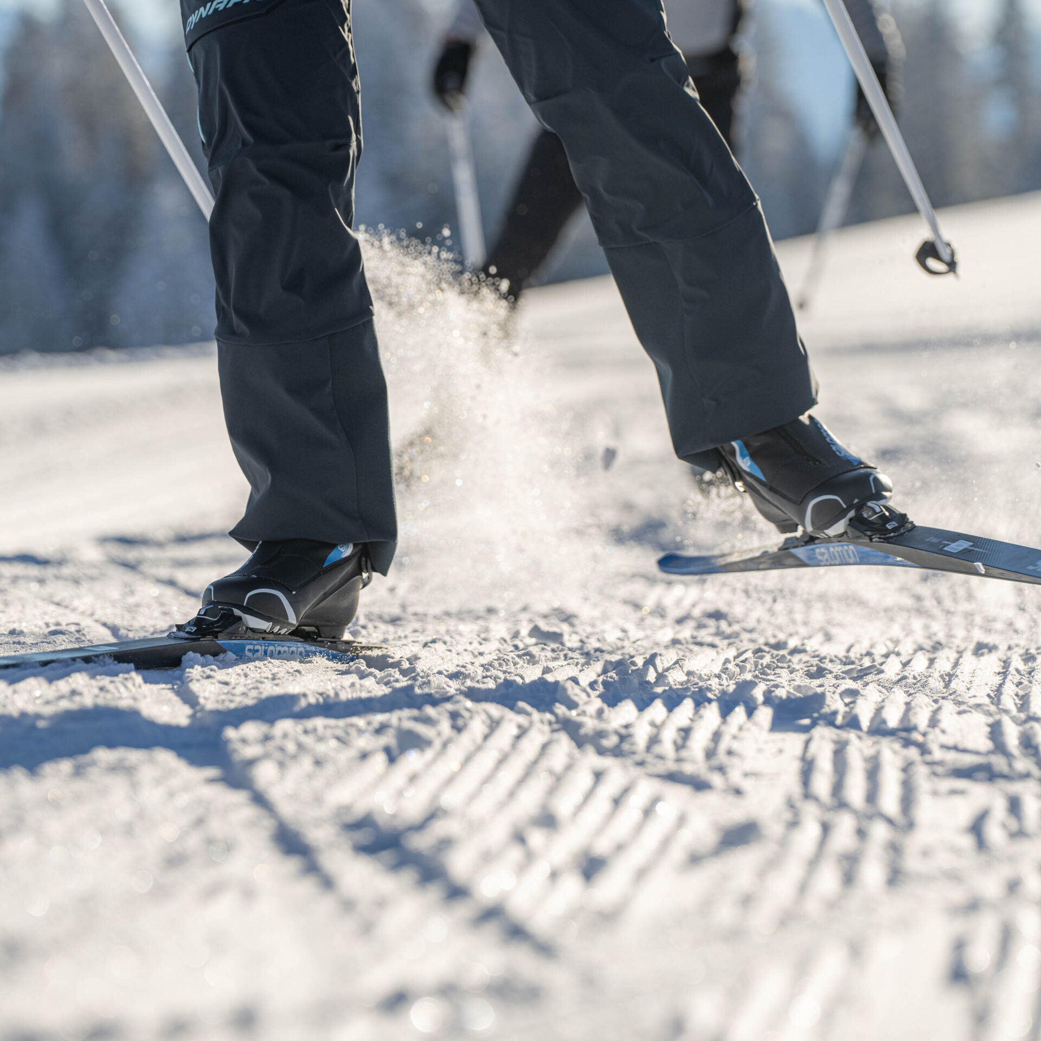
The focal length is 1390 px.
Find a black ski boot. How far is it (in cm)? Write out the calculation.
Position in the image: (291, 590)
Opposite edges: (181, 628), (371, 573)
Size in the image = sqrt((371 - 181)^2 + (628 - 573)^2) = 198 px
Actual size: about 26.3 cm
Distance from the camera = focal length * actual size / size in the image = 1390 * 26.3 / 198 = 184.6 cm
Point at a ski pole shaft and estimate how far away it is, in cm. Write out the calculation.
Position in the image: (834, 209)
Opposite edges: (801, 309), (861, 128)
Size in the image = sqrt((861 - 801)^2 + (309 - 128)^2) = 191 px
Actual size: about 54.1 cm
Distance from the camera = focal length * actual size / size in the image = 1390 * 54.1 / 191 = 393.7 cm
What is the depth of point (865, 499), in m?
1.937
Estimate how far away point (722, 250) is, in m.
1.897
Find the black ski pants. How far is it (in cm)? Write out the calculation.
Position in the image: (561, 191)
Opposite edges: (484, 261), (736, 62)
Size in the image = sqrt((736 - 484)^2 + (261 - 62)^2) = 321 px
Actual size: about 65.4 cm
Distance from the camera = focal length * actual size / size in the image = 1390 * 65.4 / 321 = 283.2 cm
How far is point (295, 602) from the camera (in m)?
1.839
